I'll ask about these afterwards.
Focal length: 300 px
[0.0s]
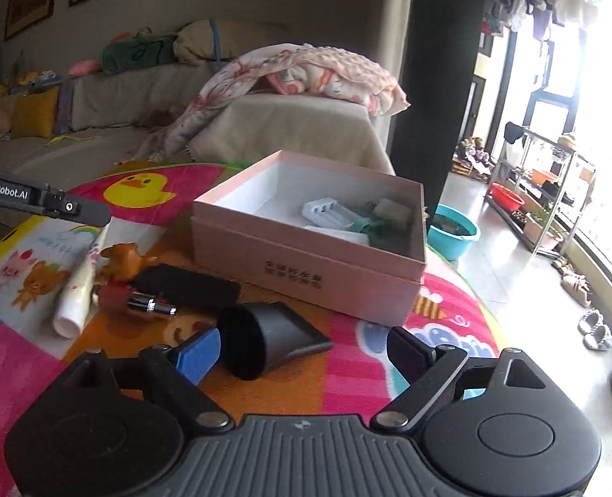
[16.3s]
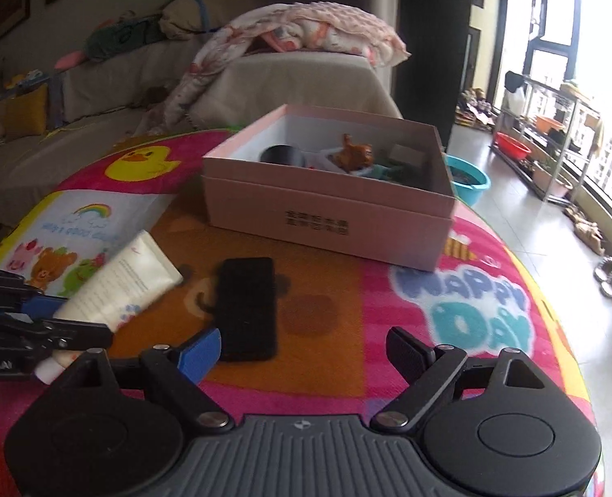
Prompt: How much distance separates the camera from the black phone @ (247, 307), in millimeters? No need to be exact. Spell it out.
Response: one hundred ninety-three millimetres

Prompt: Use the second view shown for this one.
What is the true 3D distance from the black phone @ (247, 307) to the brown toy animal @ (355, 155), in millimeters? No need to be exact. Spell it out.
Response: two hundred seven millimetres

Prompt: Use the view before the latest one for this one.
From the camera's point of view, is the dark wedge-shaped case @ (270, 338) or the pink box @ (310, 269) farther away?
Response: the pink box

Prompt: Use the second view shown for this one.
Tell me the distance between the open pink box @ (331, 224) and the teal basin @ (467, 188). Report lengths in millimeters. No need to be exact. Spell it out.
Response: one thousand two hundred thirty millimetres

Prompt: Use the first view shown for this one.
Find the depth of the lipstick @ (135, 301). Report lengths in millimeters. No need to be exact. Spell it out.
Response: two hundred four millimetres

